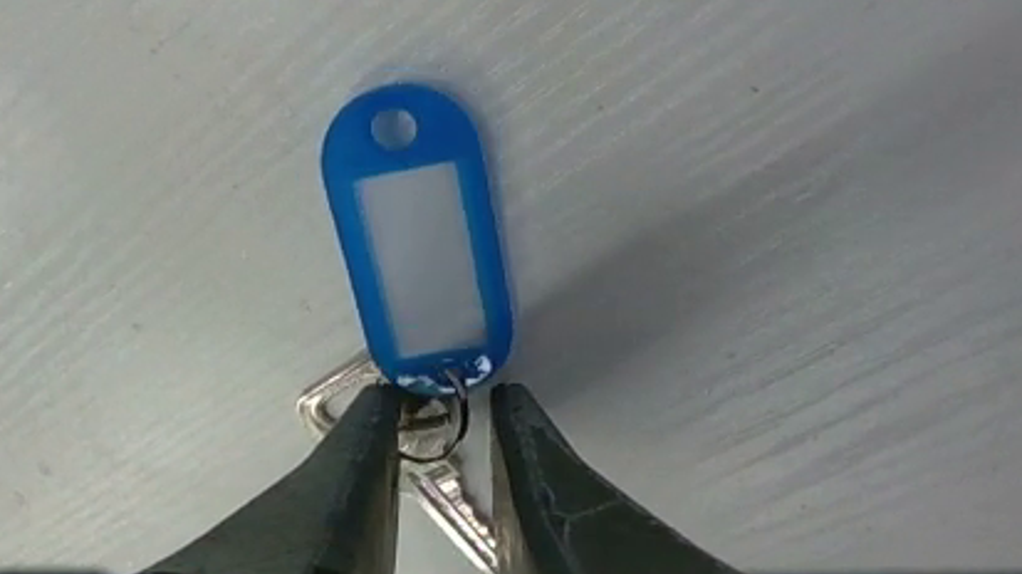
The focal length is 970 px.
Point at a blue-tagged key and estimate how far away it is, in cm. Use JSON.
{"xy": [404, 154], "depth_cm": 13.3}
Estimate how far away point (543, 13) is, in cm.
12.4
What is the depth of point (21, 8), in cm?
13.8
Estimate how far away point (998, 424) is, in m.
0.137
